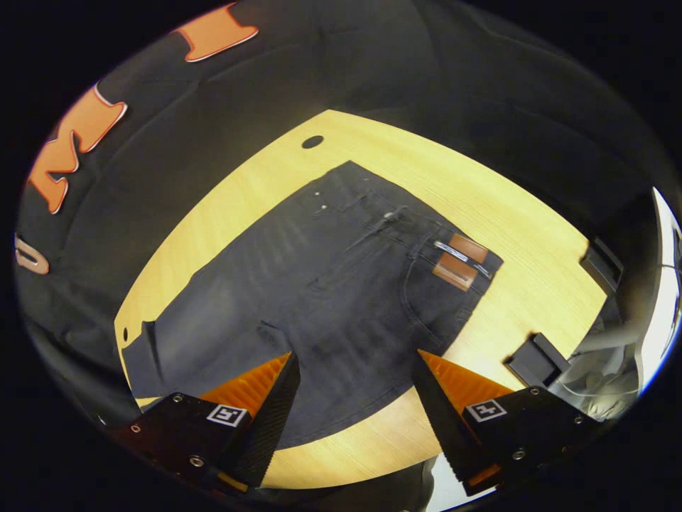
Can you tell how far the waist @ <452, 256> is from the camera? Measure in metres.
Approximately 0.222 m.
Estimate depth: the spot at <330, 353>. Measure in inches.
Approximately 8.8 in.
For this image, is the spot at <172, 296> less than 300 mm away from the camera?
No.
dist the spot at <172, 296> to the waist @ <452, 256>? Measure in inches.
Approximately 22.0 in.
